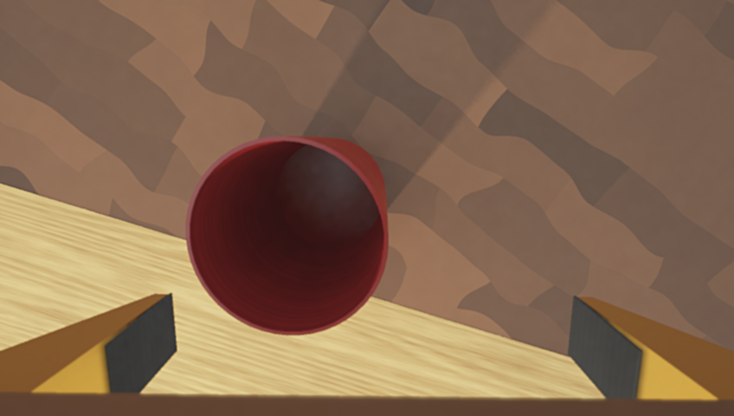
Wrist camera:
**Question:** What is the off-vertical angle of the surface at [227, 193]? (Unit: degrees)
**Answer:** 2°

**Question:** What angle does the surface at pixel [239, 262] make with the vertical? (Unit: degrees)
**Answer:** 2°

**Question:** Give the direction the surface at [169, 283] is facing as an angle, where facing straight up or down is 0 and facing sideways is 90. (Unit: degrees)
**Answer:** 0°

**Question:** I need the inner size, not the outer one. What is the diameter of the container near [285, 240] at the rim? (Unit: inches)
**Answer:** 2.4 inches

